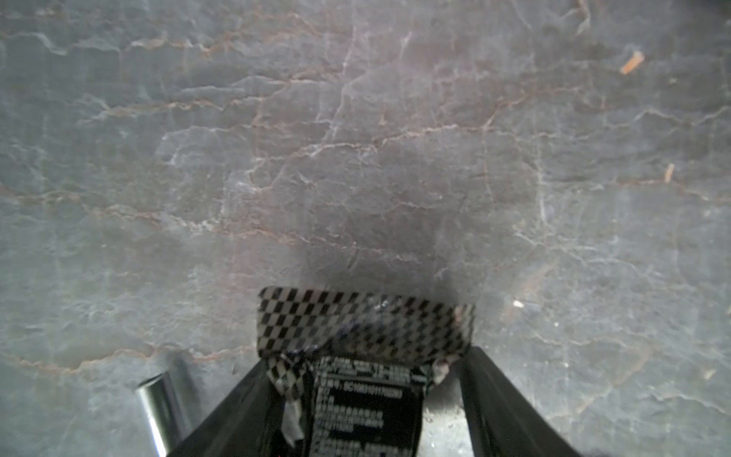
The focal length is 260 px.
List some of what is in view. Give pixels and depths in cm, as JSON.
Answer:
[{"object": "black checkered cookie", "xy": [368, 380], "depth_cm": 7.8}, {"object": "shiny shaft", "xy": [158, 404], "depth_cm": 9.0}]

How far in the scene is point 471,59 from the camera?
91 millimetres

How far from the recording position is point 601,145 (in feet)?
0.30

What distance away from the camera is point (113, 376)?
0.326ft

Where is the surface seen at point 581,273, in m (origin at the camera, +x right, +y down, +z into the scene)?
(0.079, 0.018, 0.095)

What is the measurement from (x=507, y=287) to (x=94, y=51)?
17.1 centimetres

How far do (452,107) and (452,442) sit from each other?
0.392ft

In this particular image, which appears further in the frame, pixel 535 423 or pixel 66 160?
pixel 66 160

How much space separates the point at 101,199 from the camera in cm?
9.5

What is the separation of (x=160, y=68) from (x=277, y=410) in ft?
0.39

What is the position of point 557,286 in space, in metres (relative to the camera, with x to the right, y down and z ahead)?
(0.071, 0.023, 0.096)

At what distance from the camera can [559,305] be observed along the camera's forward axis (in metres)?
0.10

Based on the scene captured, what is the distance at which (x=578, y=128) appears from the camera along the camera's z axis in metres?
0.09

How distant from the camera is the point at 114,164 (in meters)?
0.09

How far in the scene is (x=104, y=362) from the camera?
9.9 cm

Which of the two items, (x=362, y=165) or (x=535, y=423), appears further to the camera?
(x=362, y=165)

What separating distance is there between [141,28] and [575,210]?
169 mm
